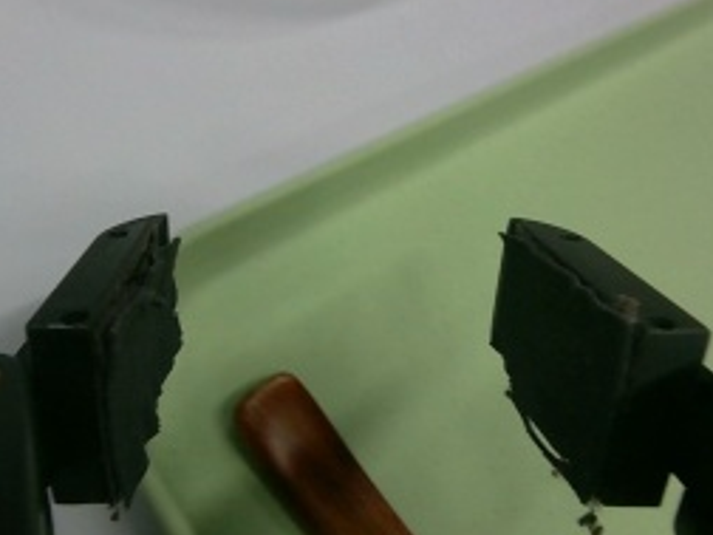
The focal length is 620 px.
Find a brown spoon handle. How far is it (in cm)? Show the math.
Pixel: (332, 485)
Endpoints: (299, 521), (363, 474)
Span in pixels = √((363 − 299)² + (521 − 474)²) = 79 px
True span ≈ 1.4 cm
Depth = focal length × true span / span in pixels = 620 × 1.4 / 79 = 11.0 cm
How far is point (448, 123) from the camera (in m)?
0.16
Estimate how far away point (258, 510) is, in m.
0.11
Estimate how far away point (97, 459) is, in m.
0.07
